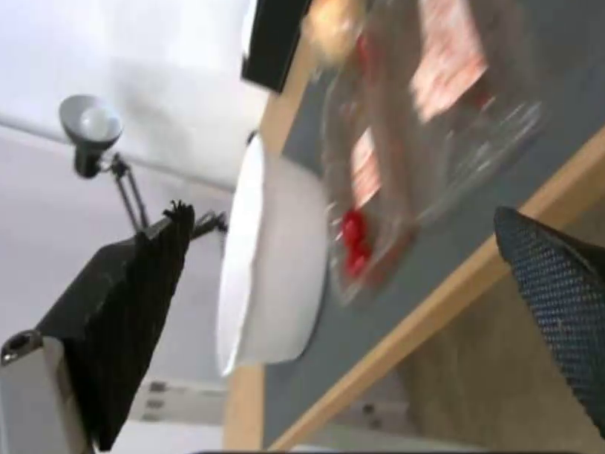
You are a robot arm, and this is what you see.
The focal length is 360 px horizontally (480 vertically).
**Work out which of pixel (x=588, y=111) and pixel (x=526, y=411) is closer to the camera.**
pixel (x=588, y=111)

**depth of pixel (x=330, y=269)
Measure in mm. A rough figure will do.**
423

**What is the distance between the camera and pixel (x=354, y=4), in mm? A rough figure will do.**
415

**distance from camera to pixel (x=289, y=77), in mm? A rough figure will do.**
759

